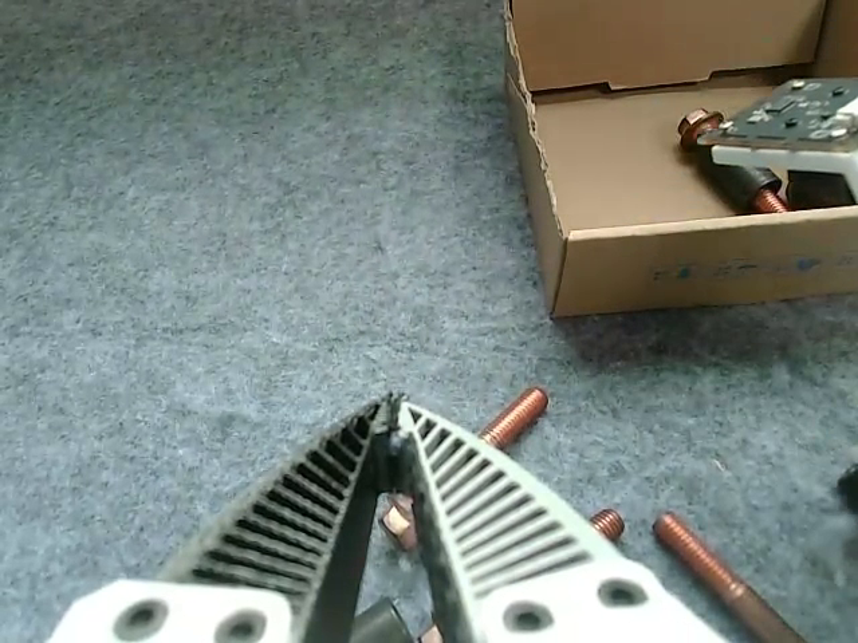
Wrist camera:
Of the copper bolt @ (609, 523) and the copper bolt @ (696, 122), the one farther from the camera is the copper bolt @ (696, 122).
